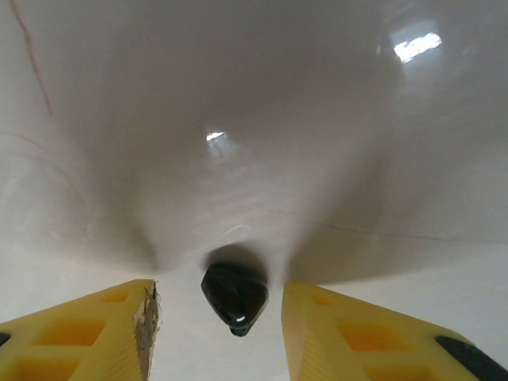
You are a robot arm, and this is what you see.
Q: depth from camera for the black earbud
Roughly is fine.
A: About 89 mm.
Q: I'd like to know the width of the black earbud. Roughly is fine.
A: I'd say 15 mm.
